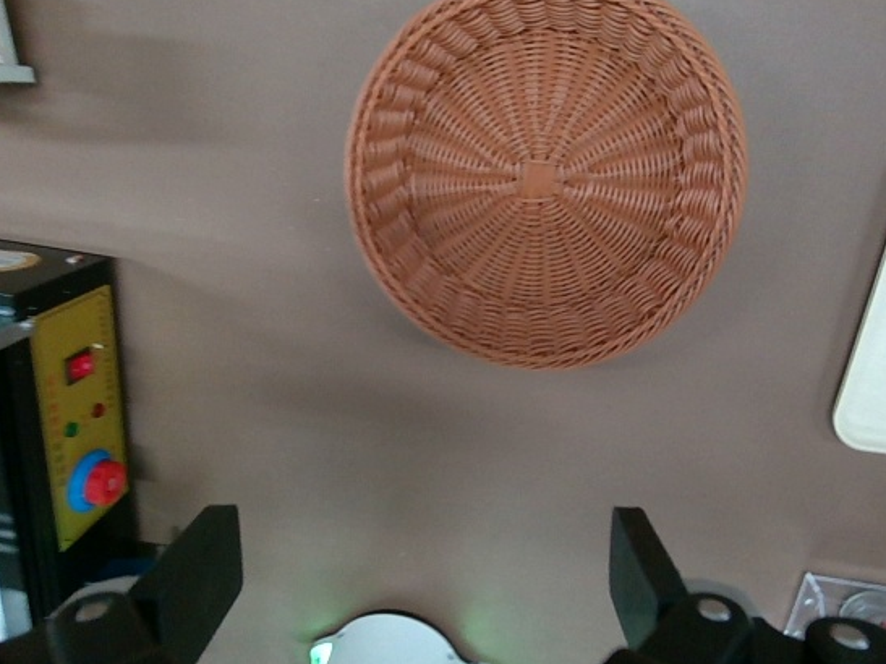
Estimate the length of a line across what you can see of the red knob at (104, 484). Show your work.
Physical size ≈ 4.0 cm
Edge pixels: (98, 503), (112, 460)
Size in pixels = √((112 - 98)² + (503 - 460)²) = 45 px
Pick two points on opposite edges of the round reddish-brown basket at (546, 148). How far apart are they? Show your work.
Physical size ≈ 28.7 cm
Edge pixels: (347, 166), (745, 166)
Size in pixels = 745 - 347 = 398 px
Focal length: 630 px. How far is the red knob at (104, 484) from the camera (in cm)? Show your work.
Depth = focal length × physical size / size in pixels = 630 × 4.0 / 45 = 56.0 cm
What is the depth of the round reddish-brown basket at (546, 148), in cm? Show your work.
Depth = focal length × physical size / size in pixels = 630 × 28.7 / 398 = 45.4 cm
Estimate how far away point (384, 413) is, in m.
0.608
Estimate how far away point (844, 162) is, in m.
0.483
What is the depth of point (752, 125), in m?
0.481
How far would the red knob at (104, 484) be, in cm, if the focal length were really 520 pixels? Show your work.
Depth = focal length × physical size / size in pixels = 520 × 4.0 / 45 = 46.2 cm
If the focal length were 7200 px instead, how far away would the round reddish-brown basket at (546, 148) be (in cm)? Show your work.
Depth = focal length × physical size / size in pixels = 7200 × 28.7 / 398 = 519.2 cm
